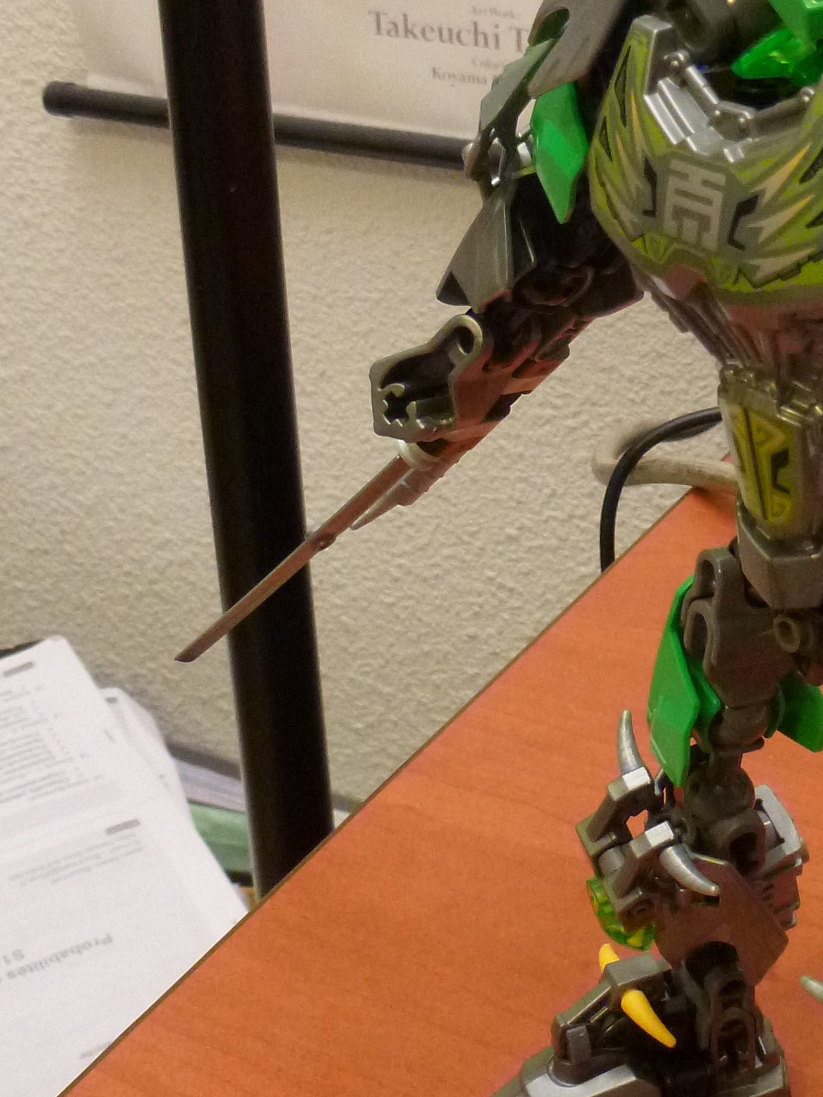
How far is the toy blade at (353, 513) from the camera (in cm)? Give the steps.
Endpoints: (189, 662), (429, 444)
Physical size ≈ 5.6 cm
Apparent size = √((429 - 189)² + (662 - 444)²) = 324 px
Focal length ≈ 2000 px
Depth = focal length · physical size / apparent size = 2000 · 5.6 / 324 = 34.6 cm
